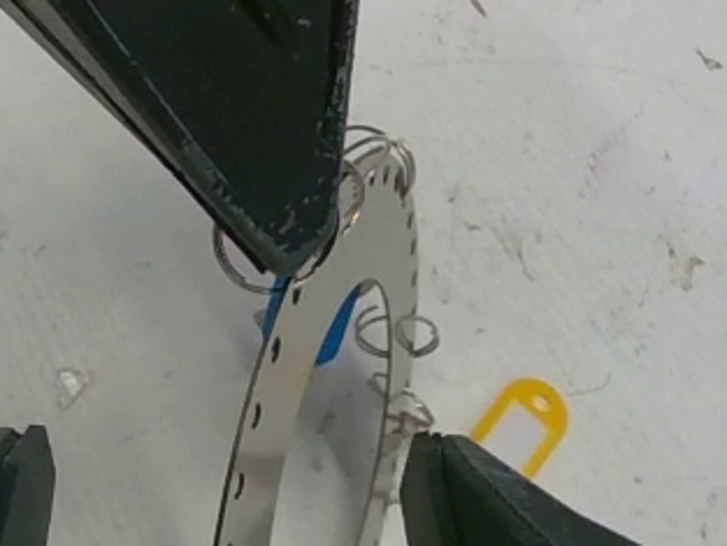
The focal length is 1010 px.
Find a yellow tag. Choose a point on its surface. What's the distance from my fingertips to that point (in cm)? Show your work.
Where the fingertips would meet: pixel (225, 454), depth ≈ 14.9 cm
Yellow tag: pixel (523, 426), depth ≈ 30.5 cm
Ahead = object depth - fingertip depth = 30.5 - 14.9 = 15.6 cm
Right of the fingertips ≈ 8.7 cm
Down from the fingertips ≈ 1.1 cm
Straight-line distance = √(ahead² + right² + down²) = √(15.6² + 8.7² + 1.1²) = 17.9 cm
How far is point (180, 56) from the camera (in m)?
0.132
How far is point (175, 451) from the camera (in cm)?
28.7
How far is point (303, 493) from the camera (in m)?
0.286
